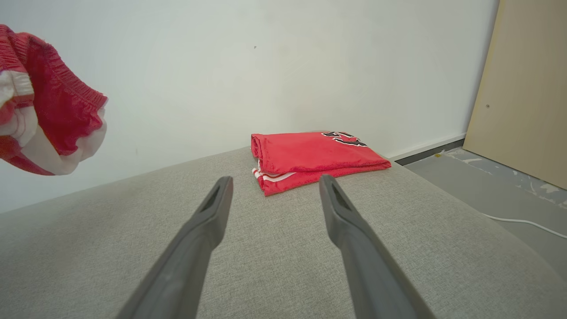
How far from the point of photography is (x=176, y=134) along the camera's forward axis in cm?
61.1

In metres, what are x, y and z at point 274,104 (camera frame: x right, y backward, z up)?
(-0.027, -0.657, 0.216)

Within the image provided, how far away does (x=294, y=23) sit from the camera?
1.905 ft

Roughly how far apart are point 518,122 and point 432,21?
486 millimetres

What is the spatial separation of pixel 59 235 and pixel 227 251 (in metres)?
0.252

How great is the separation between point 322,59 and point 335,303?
64.9 cm

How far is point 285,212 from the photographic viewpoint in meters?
0.277

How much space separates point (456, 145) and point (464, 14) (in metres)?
0.528

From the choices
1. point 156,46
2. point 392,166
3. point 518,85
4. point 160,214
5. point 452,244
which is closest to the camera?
point 452,244

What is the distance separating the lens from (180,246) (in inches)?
2.75

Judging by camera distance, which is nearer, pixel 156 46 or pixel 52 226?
pixel 52 226

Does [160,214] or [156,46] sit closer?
[160,214]

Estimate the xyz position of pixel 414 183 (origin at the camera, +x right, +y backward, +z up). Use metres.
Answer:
(0.187, -0.309, -0.010)

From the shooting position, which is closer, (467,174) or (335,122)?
(335,122)

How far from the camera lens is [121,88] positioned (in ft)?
1.727

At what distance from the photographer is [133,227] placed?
0.280 metres

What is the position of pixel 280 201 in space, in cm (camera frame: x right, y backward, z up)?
(-0.4, -29.6, -3.5)

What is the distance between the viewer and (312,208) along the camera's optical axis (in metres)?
0.280

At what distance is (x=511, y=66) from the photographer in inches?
28.39

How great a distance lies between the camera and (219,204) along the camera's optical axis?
0.090 metres

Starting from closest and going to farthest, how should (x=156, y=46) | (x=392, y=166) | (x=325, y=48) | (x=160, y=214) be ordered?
(x=160, y=214) < (x=392, y=166) < (x=156, y=46) < (x=325, y=48)

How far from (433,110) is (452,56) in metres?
0.194

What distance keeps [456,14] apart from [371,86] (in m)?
0.382
